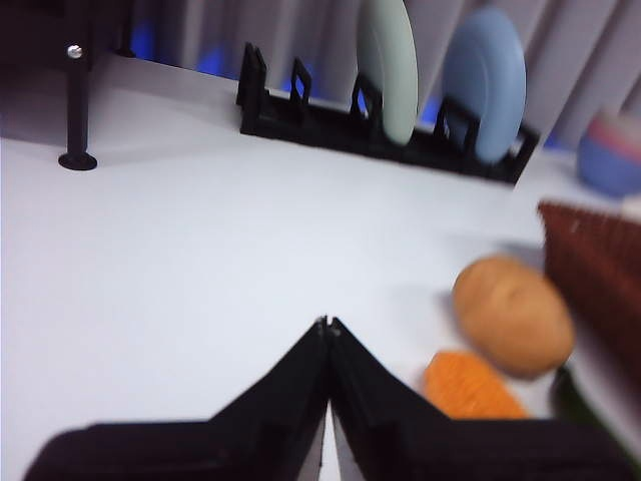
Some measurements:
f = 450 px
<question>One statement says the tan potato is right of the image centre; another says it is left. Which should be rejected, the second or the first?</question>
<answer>the second</answer>
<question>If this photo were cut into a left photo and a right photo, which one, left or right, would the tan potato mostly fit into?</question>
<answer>right</answer>
